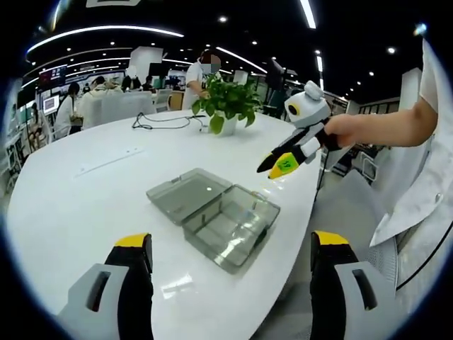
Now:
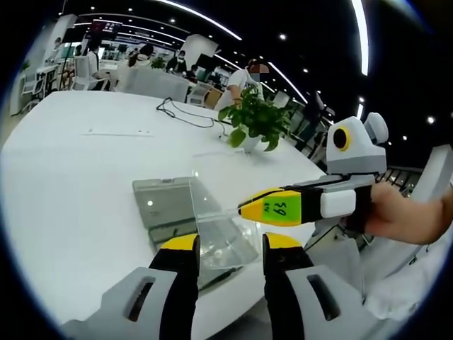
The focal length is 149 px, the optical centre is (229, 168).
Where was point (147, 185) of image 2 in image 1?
[160, 191]
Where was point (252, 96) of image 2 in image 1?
[216, 82]
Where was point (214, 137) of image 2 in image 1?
[196, 131]
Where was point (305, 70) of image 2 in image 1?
[254, 42]
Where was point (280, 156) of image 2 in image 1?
[260, 127]
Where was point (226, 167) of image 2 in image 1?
[218, 152]
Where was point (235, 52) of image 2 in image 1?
[181, 50]
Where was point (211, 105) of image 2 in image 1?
[177, 107]
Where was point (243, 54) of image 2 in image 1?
[189, 48]
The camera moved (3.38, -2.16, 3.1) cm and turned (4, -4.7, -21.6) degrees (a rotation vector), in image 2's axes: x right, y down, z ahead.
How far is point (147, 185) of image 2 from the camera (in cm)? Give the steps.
Same point in image 1: (160, 191)
Lens distortion: too large to triangulate
Depth ≈ 27.0 cm
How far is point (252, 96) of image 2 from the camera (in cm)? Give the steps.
Same point in image 1: (216, 82)
Lens distortion: too large to triangulate
Depth ≈ 64.9 cm
